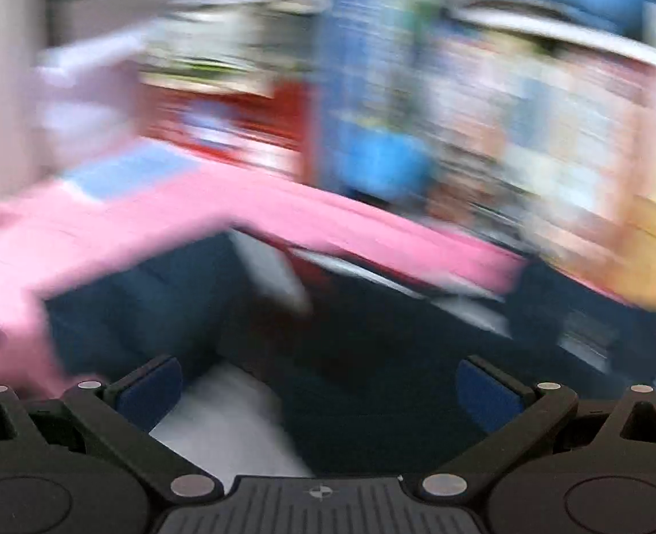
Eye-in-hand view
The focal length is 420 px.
Using depth, how far is the surface at (439, 479) from the surface at (27, 100) (mm)? A rough figure will do. Answer in JSON. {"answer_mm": 702}
please estimate depth for the surface at (519, 447)
I need it in mm. A rough figure will do. Answer in JSON. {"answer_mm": 66}
Any idea how far the surface at (323, 142) is from the surface at (552, 170) (mm)? A rough figure will do. Answer in JSON. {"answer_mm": 259}
Tell me if the surface at (29, 314) is farther away than the surface at (122, 217). Answer in JSON. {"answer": false}
how far apart the surface at (519, 447) and the surface at (29, 314)
I need it in mm. A rough figure will do. Answer in JSON. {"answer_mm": 386}
Let me know the depth of the surface at (27, 100). I need it in mm. A rough figure will do. Answer in JSON. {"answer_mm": 501}
